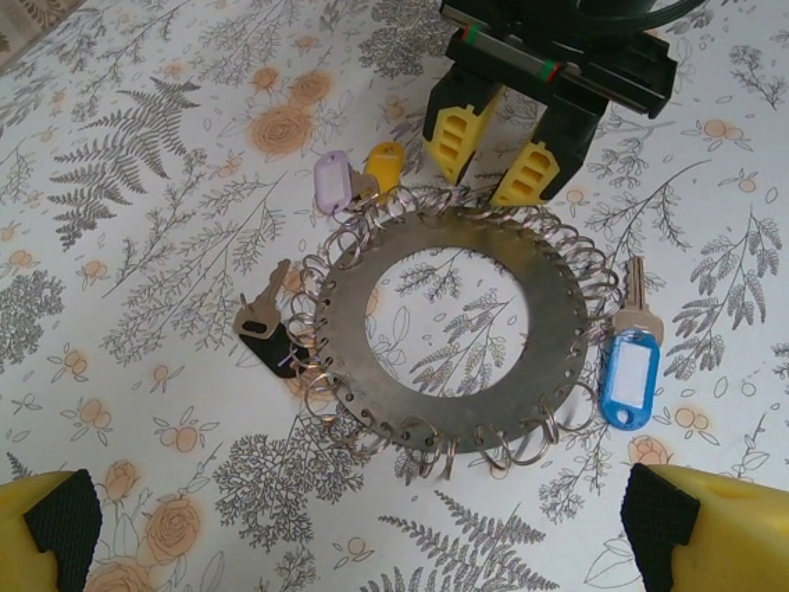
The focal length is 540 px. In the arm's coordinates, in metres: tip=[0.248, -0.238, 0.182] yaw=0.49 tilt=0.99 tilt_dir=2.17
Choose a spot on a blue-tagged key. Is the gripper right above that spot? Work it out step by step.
Blue-tagged key: pixel (625, 364)
Going straight down, the gripper lands at: (424, 563)
Offset right in the image ≈ 0.103 m
Offset up in the image ≈ 0.081 m
Image right, in the arm's axes = (cos(yaw), sin(yaw)) = (cos(0.49), sin(0.49)) = (0.882, 0.471)
Image up, in the arm's axes = (-sin(yaw), cos(yaw)) = (-0.471, 0.882)
Move = offset right · image right + offset up · image up = 0.103 · (0.882, 0.471) + 0.081 · (-0.471, 0.882) = (0.053, 0.120) m
New position = tip + move = (0.248, -0.238) + (0.053, 0.120) = (0.301, -0.118) m
Distance to move = √(0.053² + 0.120²) = 0.131 m
Lined up (within 0.02 m)? 0.131 ≥ 0.02, so no
